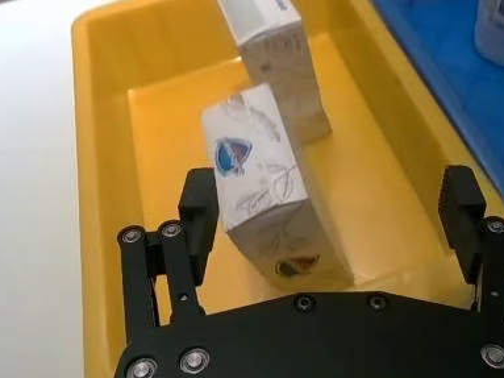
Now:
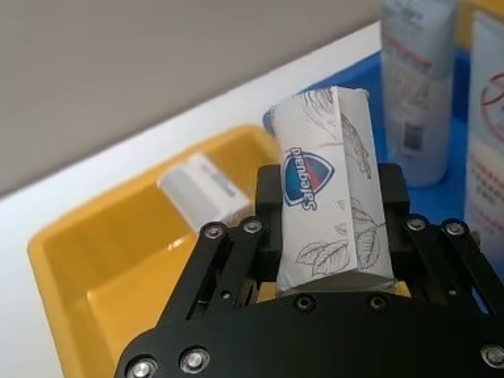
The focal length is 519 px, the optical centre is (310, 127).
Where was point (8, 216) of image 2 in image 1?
[72, 1]
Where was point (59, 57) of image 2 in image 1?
out of view
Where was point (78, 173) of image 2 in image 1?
out of view
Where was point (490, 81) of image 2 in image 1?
out of view
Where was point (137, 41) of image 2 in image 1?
out of view
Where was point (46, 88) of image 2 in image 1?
out of view
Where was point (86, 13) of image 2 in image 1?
out of view
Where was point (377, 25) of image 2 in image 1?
out of view
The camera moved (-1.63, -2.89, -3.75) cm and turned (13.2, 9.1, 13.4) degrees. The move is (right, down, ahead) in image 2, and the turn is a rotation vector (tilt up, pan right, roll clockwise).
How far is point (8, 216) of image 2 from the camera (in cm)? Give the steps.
Same point in image 1: (72, 1)
Lens distortion: small
Corrected for the turn = (72, 1) rotated by (-13.2, -9.1, -13.4) degrees = (-42, 189)
Shift in x = -42 - 8 = -50 px
Pixels from centre = -42 - 310 = -352 px
Depth = (focal length * move right - pixels from centre * move ahead) / shift = (519 * (-1.63) - (-352) * (-3.75)) / (-50) = (-845.97 - 1320) / (-50) = -2165.97 / (-50) = 43.3 cm
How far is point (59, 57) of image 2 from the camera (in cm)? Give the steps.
Same point in image 1: out of view, so can't triangulate
Depth by eye ≈ 42.4 cm
